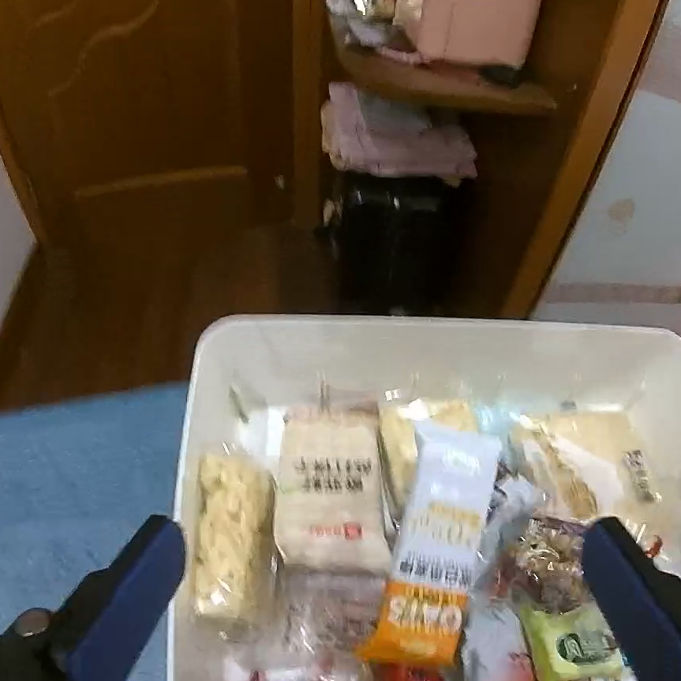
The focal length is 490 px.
Input: To back away from the blue fuzzy cloth located at x=41, y=473, should the gripper move toward the right or left side of the image?
Output: Right
Input: If this photo were rotated 180 degrees, would the blue fuzzy cloth located at x=41, y=473 end up right of centre?
Output: Yes
